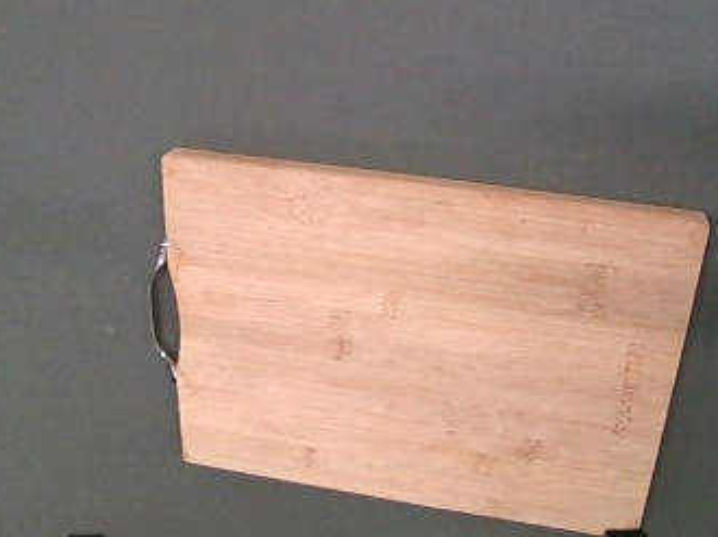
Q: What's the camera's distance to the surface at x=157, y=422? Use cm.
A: 63.6 cm
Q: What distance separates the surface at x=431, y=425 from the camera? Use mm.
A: 565 mm
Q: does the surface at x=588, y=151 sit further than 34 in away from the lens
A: No
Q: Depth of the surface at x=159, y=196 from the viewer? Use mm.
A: 557 mm
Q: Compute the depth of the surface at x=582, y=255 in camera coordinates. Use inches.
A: 19.3 in
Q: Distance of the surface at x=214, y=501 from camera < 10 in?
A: No
